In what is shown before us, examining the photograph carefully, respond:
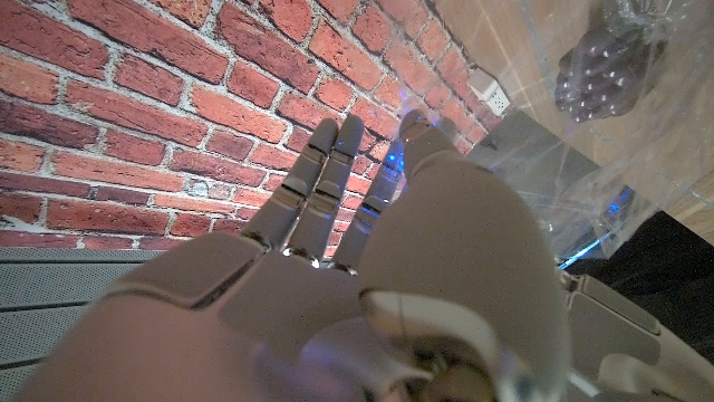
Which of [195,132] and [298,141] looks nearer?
[195,132]

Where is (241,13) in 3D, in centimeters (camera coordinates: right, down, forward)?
(-19.0, -28.6, 39.3)

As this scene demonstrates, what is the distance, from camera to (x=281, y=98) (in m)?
0.513

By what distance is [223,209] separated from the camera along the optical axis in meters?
0.669

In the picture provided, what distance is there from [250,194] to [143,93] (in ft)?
0.982

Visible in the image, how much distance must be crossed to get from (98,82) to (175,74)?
0.336 feet

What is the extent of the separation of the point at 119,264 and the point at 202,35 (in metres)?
1.380

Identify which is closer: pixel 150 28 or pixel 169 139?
pixel 150 28

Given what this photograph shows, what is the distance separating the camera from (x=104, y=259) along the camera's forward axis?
3.956 ft

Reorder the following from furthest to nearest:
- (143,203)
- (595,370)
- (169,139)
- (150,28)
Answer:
1. (143,203)
2. (169,139)
3. (150,28)
4. (595,370)

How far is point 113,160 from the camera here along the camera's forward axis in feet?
1.527

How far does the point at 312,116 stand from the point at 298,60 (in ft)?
0.382

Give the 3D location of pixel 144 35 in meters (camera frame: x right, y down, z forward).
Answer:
(-0.317, -0.235, 0.362)

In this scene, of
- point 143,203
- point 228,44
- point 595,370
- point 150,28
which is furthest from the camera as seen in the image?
point 143,203

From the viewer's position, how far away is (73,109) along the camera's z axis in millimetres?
391

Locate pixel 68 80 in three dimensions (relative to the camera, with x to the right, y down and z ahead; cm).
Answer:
(-42.9, -17.4, 36.4)

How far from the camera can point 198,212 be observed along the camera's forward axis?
64.6 cm

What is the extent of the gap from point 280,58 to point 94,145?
14.01 inches

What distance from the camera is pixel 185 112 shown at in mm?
456

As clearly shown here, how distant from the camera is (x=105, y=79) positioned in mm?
379

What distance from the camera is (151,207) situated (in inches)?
22.70

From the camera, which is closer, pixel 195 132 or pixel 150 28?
pixel 150 28

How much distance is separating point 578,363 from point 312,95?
55.2 cm
